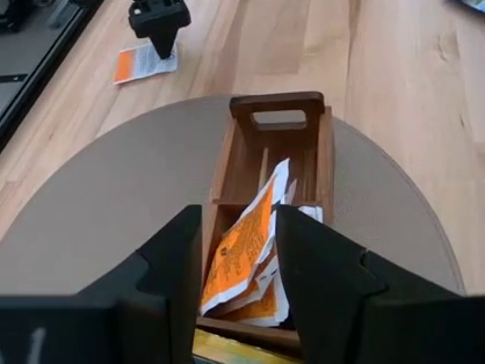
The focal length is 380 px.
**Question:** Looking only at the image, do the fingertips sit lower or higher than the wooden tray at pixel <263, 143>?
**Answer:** lower

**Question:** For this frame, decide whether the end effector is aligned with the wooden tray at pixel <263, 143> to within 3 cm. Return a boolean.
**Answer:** false

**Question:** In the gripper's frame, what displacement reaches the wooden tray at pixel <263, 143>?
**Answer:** 3.6 cm to the right, then 3.8 cm down, then 19.8 cm forward

